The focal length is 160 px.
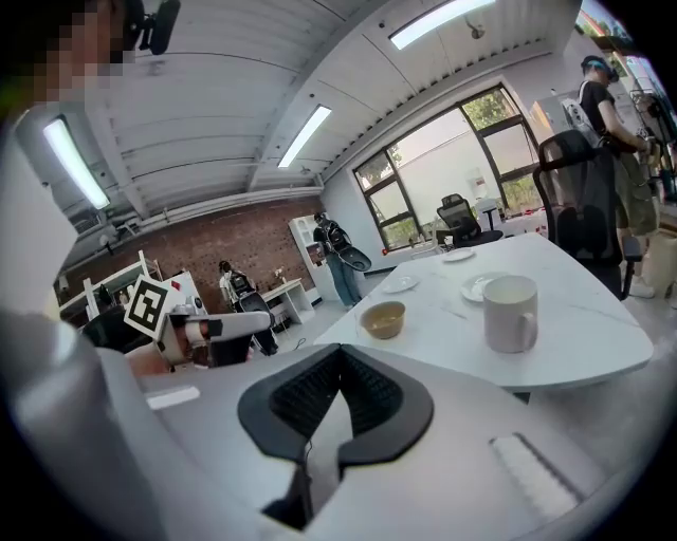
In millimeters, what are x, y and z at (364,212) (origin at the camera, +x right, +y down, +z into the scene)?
(511, -1173, 3516)

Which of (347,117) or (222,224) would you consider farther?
(222,224)

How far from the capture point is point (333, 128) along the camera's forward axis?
2.25m

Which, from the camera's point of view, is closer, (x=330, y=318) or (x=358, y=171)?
(x=330, y=318)

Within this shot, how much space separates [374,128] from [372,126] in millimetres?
63

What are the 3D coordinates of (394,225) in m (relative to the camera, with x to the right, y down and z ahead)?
(1.186, -0.886, 3.489)

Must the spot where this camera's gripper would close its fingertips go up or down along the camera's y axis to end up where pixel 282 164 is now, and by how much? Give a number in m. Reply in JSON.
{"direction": "up", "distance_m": 1.617}

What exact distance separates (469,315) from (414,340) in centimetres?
13.3

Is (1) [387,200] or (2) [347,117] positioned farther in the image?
(1) [387,200]

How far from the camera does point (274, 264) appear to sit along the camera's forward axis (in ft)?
10.07

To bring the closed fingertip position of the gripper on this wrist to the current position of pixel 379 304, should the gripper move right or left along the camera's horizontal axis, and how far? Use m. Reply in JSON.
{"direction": "right", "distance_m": 0.108}

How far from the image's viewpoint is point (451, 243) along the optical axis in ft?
6.94

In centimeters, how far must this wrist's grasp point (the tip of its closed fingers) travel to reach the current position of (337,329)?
40.9

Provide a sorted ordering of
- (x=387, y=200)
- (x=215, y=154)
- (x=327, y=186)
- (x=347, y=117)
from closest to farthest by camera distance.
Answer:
(x=215, y=154) → (x=347, y=117) → (x=387, y=200) → (x=327, y=186)

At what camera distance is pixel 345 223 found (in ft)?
12.94

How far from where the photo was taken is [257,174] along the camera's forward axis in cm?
236.8

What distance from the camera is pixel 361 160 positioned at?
3189 millimetres

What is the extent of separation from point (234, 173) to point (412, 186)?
11.100 feet

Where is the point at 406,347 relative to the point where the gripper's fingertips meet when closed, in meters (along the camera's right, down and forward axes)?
(0.138, 0.115, 0.184)

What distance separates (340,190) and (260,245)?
2.24m

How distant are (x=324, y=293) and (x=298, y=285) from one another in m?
0.78

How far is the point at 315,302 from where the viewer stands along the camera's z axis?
3491mm

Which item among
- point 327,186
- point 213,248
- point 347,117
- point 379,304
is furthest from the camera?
point 327,186

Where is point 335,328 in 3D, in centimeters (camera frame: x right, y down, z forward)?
(-2.0, 20.7, 49.8)

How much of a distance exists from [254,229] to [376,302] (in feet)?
10.26

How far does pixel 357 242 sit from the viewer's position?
3931 millimetres

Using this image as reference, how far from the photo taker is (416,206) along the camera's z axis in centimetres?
297.9
